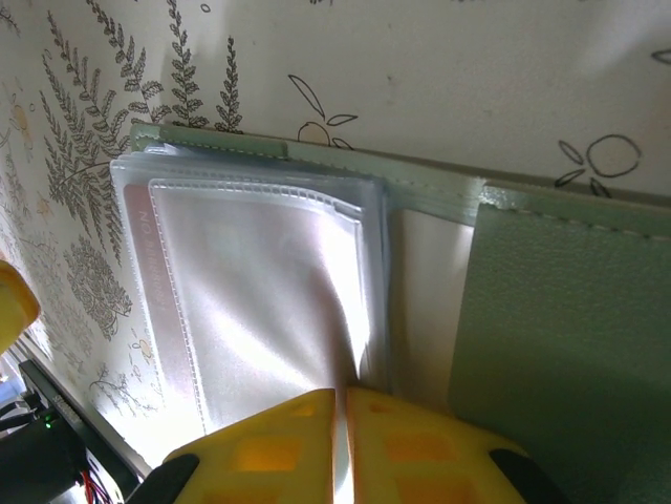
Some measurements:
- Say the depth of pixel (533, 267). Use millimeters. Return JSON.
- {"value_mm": 60}
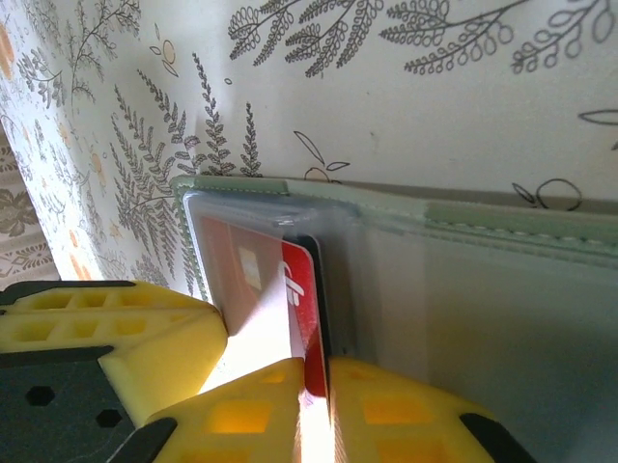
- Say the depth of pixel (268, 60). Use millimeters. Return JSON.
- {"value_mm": 92}
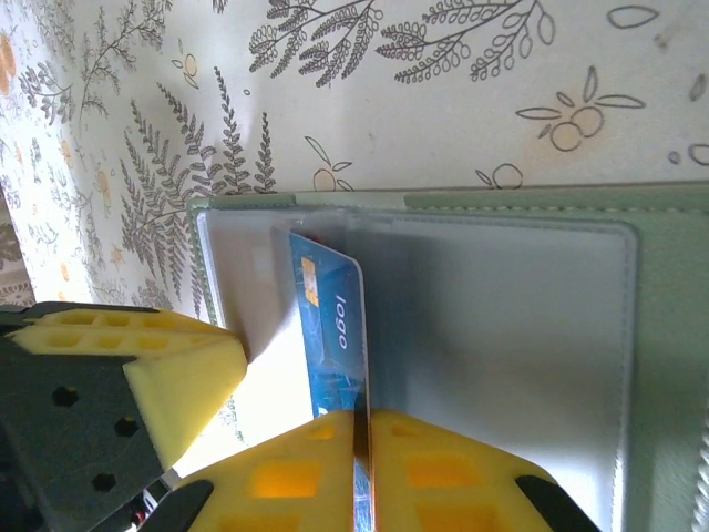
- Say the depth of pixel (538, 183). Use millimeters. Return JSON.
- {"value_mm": 80}
